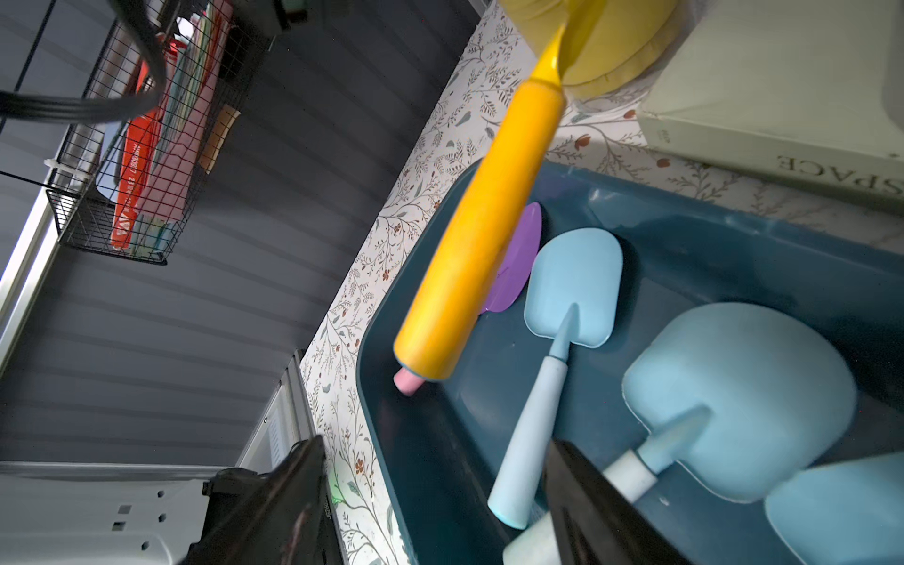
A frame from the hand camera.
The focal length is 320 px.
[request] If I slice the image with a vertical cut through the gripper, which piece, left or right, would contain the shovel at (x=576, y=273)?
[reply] right
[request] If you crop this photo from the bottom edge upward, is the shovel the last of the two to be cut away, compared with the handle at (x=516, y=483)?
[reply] yes
